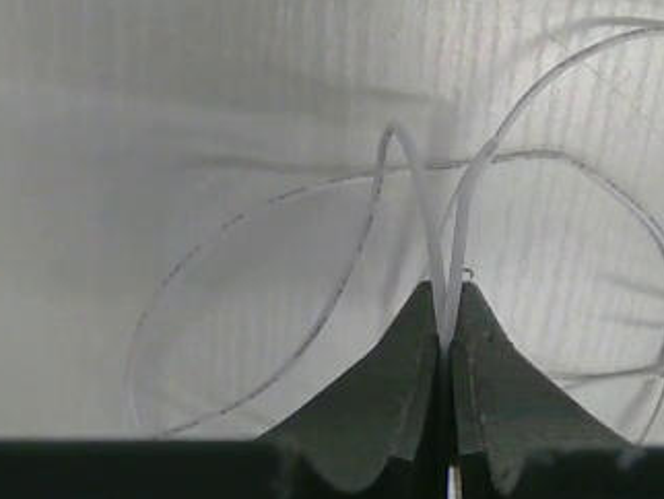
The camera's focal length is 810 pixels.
**what's the real distance point <262, 40> to point <452, 227>
Give it in inches.**
About 2.2 inches apart.

**How far is point <539, 120> located from point <460, 258> (inches)?**
Around 1.4 inches.

**Is point <238, 421> farther from the camera than point <262, 40>? True or false?**
True

**Find the distance between point <91, 83> and the camera. Give it in inches.**
Its depth is about 6.7 inches.

**Less than 4 inches between the lens and point <460, 258>? True or false?**
False

